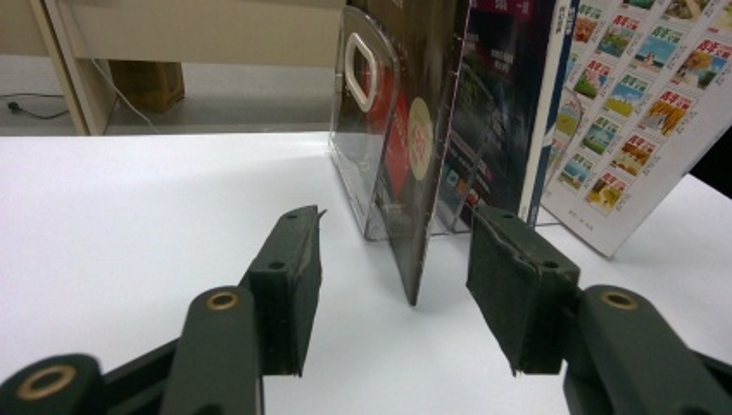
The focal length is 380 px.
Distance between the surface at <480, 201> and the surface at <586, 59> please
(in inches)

Approximately 6.3 inches.

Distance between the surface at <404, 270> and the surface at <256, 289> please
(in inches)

Approximately 8.0 inches.

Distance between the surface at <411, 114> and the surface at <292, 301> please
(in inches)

Approximately 6.5 inches.

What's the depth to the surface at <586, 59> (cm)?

Approximately 33.2 centimetres.

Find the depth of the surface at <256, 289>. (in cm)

Approximately 7.3 centimetres.

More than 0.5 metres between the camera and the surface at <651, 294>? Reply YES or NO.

NO.

